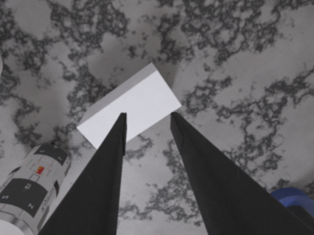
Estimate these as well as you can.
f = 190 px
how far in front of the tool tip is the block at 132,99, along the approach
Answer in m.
Around 0.06 m forward.
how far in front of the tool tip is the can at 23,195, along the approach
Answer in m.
Around 0.02 m forward.
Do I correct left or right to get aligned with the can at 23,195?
Should be left.
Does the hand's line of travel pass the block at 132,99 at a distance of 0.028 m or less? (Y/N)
Y
